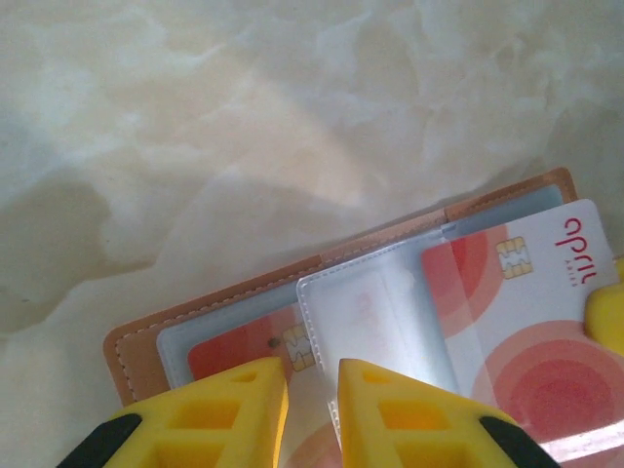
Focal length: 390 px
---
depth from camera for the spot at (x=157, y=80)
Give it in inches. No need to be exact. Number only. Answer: 4
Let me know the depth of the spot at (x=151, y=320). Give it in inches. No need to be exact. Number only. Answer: 4
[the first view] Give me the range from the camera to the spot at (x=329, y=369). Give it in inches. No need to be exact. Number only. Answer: 4
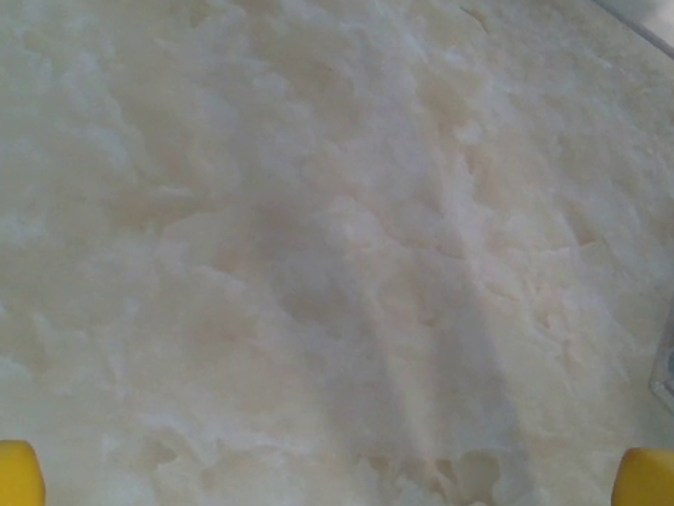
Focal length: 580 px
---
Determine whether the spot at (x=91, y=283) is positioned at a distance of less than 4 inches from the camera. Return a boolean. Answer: false
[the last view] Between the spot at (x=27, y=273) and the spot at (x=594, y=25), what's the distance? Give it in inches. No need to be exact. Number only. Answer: 19
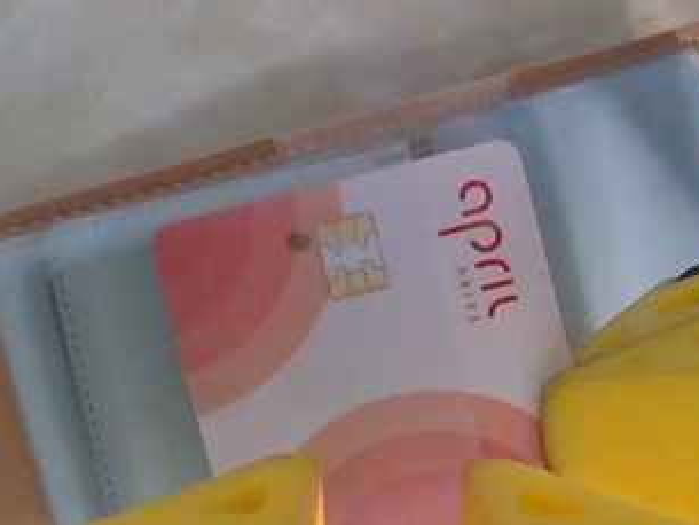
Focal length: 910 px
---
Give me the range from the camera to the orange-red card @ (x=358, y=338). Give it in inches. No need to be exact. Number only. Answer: 6
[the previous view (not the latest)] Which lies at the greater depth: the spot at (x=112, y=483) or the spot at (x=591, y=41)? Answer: spot at (x=591, y=41)
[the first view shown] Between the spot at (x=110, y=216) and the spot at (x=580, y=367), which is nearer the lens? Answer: spot at (x=110, y=216)
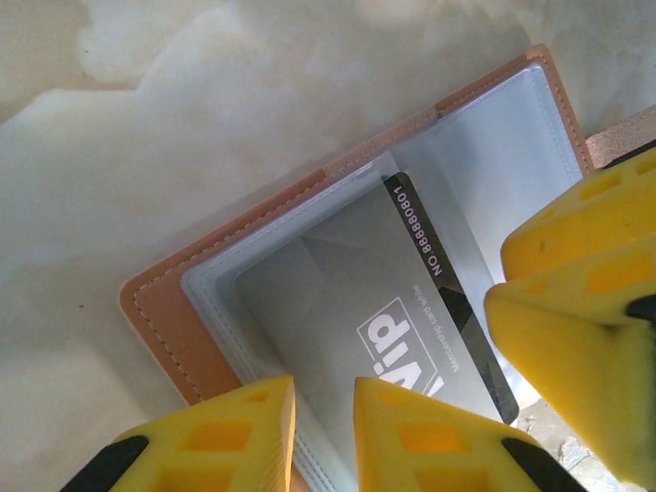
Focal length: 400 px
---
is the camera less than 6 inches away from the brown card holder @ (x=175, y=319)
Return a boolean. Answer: true
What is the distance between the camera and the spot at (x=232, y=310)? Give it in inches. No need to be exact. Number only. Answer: 4
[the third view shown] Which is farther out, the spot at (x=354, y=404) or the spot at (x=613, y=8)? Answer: spot at (x=613, y=8)
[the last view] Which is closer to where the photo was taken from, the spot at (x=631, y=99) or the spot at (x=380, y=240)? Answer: spot at (x=380, y=240)
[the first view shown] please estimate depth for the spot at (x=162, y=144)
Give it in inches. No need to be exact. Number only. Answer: 4
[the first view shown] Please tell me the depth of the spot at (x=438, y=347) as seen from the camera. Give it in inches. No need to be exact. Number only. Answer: 4
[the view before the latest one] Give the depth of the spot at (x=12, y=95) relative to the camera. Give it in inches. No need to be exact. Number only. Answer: 5
